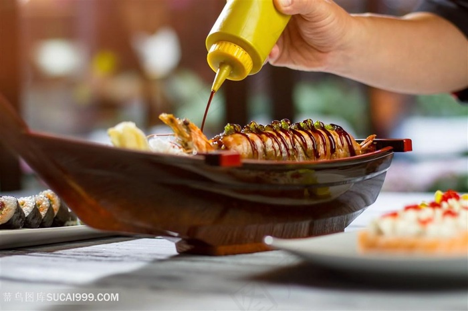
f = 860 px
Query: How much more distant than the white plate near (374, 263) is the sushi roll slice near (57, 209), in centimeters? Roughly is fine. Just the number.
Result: 33
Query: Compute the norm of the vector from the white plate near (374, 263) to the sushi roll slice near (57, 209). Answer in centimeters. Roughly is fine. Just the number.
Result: 44
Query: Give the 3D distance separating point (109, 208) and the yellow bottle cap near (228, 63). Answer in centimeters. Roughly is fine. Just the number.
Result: 26
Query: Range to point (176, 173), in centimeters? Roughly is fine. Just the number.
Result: 69
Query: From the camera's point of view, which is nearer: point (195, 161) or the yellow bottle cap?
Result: point (195, 161)
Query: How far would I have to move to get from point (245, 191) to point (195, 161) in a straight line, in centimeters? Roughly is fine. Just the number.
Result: 6
